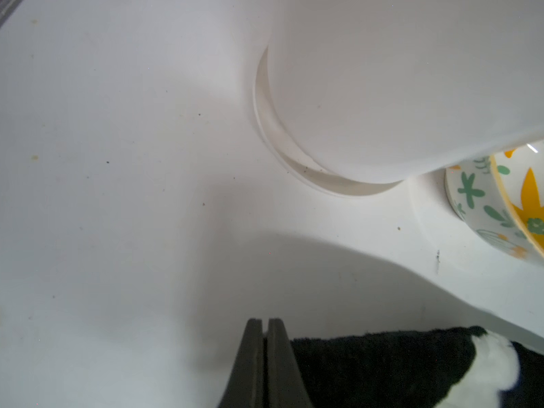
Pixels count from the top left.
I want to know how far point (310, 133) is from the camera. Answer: The camera is 0.103 m from point (310, 133).
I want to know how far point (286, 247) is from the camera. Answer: The camera is 0.135 m from point (286, 247).
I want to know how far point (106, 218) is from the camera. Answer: The camera is 0.121 m from point (106, 218).
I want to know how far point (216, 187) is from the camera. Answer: The camera is 0.134 m from point (216, 187).
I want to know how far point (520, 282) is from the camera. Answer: The camera is 0.164 m from point (520, 282).
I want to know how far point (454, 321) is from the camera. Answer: The camera is 0.148 m from point (454, 321).
